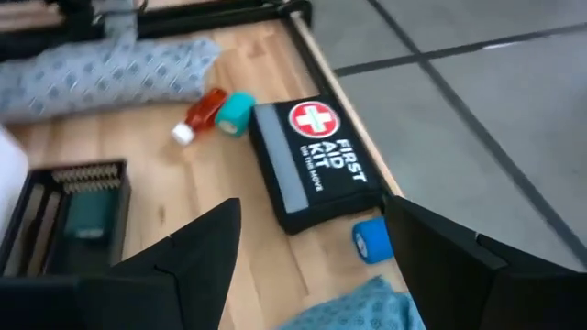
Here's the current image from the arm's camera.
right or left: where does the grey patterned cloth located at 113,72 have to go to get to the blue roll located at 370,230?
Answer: right
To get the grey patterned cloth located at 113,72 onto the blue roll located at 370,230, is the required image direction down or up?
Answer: down
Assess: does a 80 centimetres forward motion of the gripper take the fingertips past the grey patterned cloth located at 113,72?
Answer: yep
